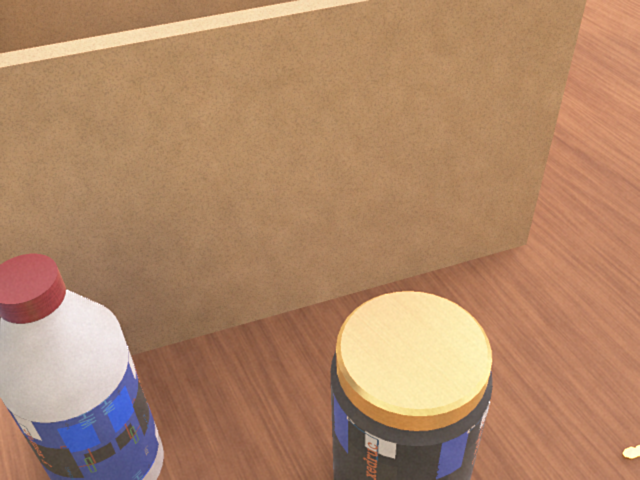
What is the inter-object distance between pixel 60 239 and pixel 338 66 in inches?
7.14

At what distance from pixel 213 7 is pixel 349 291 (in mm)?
273

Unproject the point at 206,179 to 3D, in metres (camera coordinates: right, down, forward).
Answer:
(-0.064, -0.034, 0.392)

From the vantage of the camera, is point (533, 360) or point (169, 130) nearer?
point (169, 130)

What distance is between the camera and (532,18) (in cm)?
39.4

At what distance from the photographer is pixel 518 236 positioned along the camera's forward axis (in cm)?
52.3

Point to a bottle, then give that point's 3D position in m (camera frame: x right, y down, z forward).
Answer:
(71, 379), at (-0.112, 0.063, 0.312)

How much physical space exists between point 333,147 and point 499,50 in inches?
4.38

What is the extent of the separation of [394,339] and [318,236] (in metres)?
0.16

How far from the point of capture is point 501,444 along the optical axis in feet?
1.35

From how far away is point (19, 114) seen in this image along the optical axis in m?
0.33

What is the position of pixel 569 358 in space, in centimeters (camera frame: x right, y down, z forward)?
(16.4, 7.8, 45.5)

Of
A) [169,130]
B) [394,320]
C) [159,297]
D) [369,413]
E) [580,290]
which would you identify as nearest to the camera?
[369,413]

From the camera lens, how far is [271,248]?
44.5 cm

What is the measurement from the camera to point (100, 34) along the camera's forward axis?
56.8 centimetres

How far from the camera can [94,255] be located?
0.40 meters

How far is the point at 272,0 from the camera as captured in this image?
23.54 inches

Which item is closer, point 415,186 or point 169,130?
point 169,130
